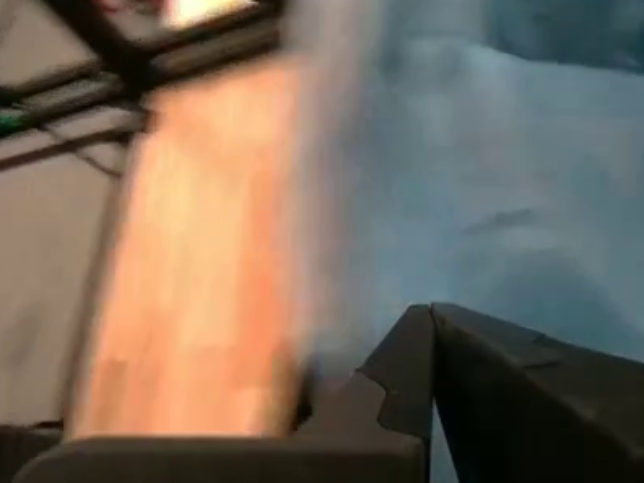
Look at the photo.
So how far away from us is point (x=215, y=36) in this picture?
579 millimeters.
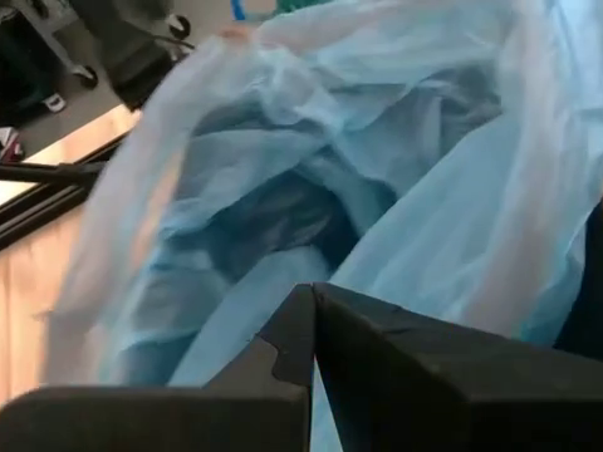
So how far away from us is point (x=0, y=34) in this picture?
1945 millimeters.
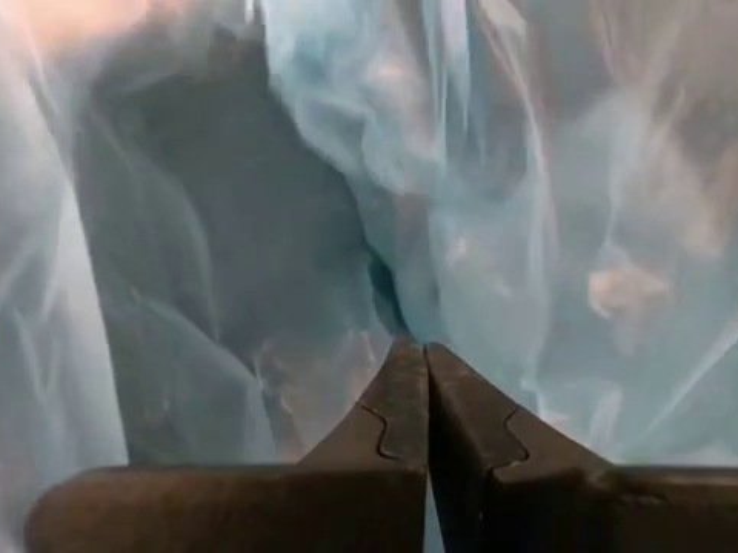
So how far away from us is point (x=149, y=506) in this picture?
35 millimeters.
